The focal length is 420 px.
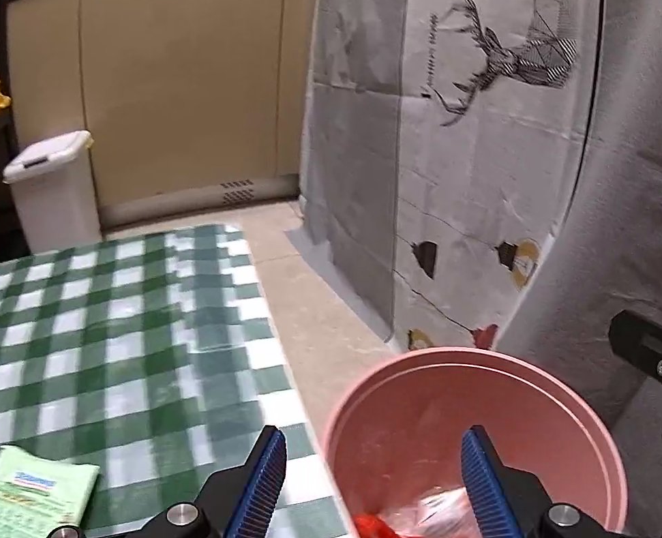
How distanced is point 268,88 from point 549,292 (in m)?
1.008

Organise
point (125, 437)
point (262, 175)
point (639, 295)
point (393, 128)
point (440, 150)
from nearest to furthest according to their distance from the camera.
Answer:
point (125, 437) < point (639, 295) < point (440, 150) < point (393, 128) < point (262, 175)

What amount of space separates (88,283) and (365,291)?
0.576 meters

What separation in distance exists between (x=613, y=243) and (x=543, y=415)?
7.05 inches

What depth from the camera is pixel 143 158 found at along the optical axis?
108.5cm

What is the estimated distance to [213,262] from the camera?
434mm

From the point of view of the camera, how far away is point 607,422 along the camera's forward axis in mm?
325

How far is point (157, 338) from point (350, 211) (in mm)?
592

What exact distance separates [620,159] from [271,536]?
35.3 cm

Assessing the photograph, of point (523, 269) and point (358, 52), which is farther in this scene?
point (358, 52)

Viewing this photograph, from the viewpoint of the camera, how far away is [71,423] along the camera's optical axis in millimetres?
249

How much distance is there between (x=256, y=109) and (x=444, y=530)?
44.26 inches

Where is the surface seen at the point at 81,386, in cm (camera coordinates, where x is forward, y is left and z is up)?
(27.9, 19.9, -8.4)

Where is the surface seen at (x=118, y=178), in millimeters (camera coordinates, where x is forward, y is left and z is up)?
(1081, 612, 274)

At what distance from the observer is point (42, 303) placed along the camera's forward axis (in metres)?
0.367

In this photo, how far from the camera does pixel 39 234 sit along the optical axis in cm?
82.4

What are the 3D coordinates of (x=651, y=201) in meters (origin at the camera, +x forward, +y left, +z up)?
(0.251, -0.241, 0.062)

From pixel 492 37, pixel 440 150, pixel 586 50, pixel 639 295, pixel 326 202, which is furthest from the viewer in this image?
pixel 326 202

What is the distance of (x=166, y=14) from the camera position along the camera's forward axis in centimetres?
89.1

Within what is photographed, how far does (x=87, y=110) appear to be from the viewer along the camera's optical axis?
0.940 meters

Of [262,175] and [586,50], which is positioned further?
[262,175]

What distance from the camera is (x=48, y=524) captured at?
0.170 m
